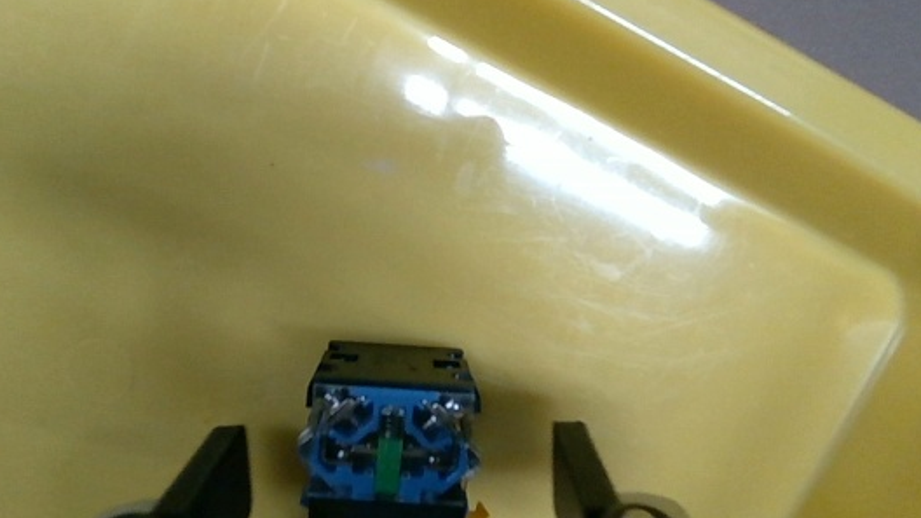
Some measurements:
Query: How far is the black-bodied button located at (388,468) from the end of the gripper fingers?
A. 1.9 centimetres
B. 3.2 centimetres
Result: B.
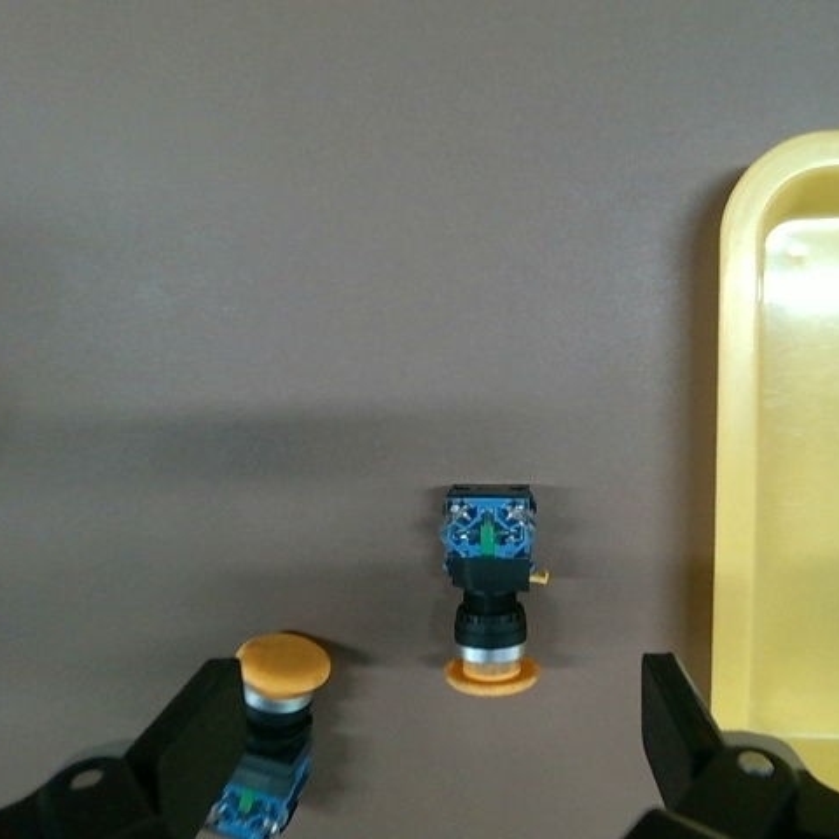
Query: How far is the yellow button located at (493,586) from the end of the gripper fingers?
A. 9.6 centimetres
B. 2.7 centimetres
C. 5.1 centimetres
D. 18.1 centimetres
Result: A.
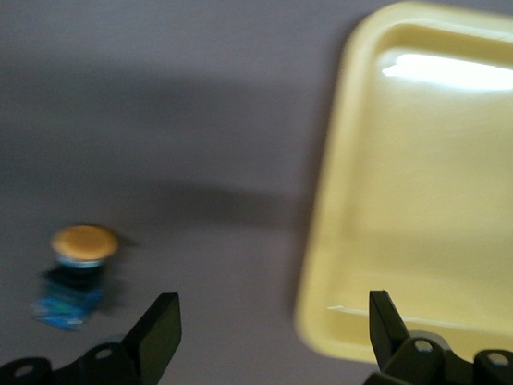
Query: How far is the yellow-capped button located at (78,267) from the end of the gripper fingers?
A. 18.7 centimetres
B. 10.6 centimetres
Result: A.
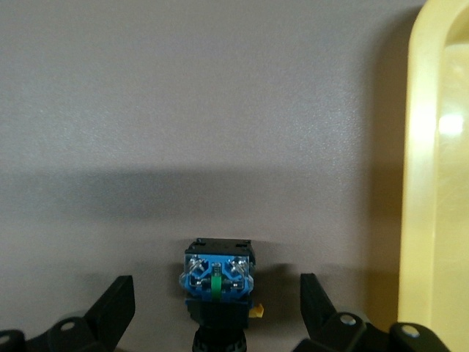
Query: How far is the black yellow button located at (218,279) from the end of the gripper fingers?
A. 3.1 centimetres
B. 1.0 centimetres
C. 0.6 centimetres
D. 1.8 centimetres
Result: A.
